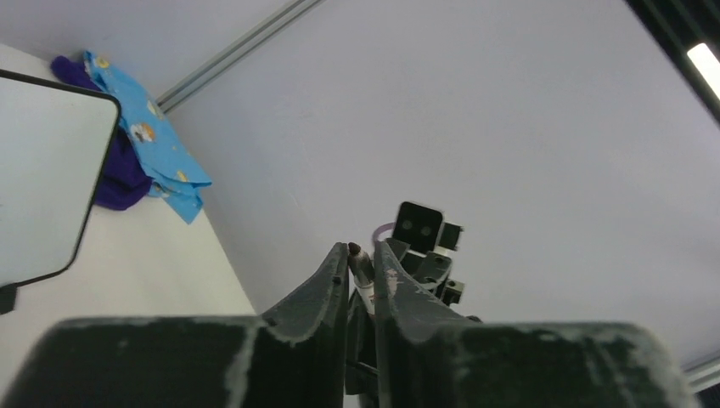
What's the approach-axis offset to the whiteboard near (59, 118) from the fingertips (cm)? 19 cm
Lateral shift needed to align the end effector with the whiteboard near (59, 118) (cm)? 27 cm left
